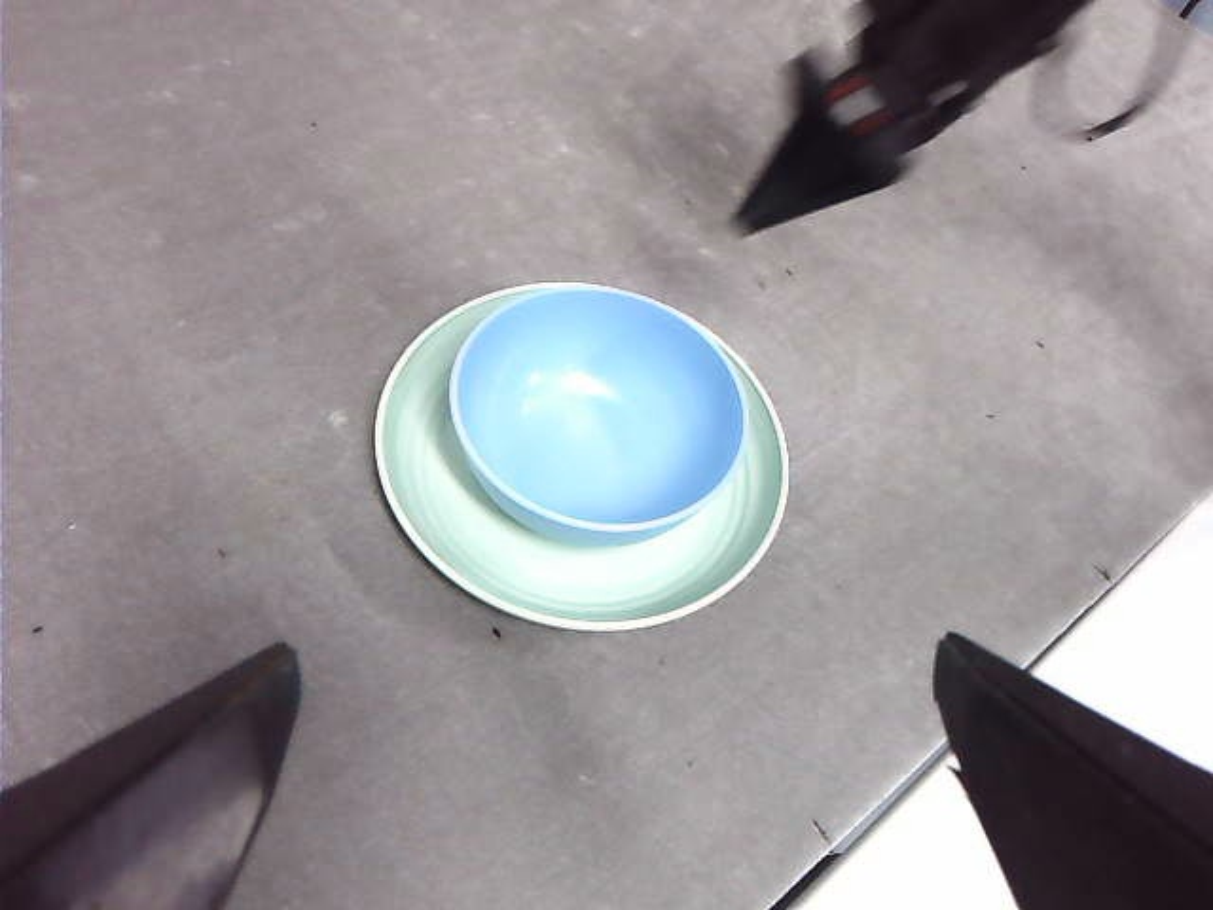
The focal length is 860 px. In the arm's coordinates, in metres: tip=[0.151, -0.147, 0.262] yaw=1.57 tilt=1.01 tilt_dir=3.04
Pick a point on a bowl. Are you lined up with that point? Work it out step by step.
Bowl: at (597, 410)
Where the gripper would land if lowered straight down: below the image
Gap right in the image: about 0.023 m
Gap up in the image: about 0.239 m
Image right, in the arm's axes = (cos(yaw), sin(yaw)) = (cos(1.57), sin(1.57)) = (0.001, 1.000)
Image up, in the arm's axes = (-sin(yaw), cos(yaw)) = (-1.000, 0.001)
Move = gap right * image right + gap up * image up = 0.023 * (0.001, 1.000) + 0.239 * (-1.000, 0.001) = (-0.239, 0.023) m
Goal = tip + move = (0.151, -0.147) + (-0.239, 0.023) = (-0.088, -0.124) m
Distance to move = sqrt((-0.239)^2 + 0.023^2) = 0.240 m
Lined up (within 0.02 m)? 0.240 >= 0.02, so no
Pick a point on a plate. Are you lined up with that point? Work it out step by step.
Plate: at (567, 586)
Where the gripper would land if lowered straight down: below the image
Gap right in the image: about 0.011 m
Gap up in the image: about 0.138 m
Image right, in the arm's axes = (cos(yaw), sin(yaw)) = (cos(1.57), sin(1.57)) = (0.001, 1.000)
Image up, in the arm's axes = (-sin(yaw), cos(yaw)) = (-1.000, 0.001)
Move = gap right * image right + gap up * image up = 0.011 * (0.001, 1.000) + 0.138 * (-1.000, 0.001) = (-0.138, 0.011) m
Goal = tip + move = (0.151, -0.147) + (-0.138, 0.011) = (0.013, -0.136) m
Distance to move = sqrt((-0.138)^2 + 0.011^2) = 0.138 m
Lined up (within 0.02 m)? 0.138 >= 0.02, so no
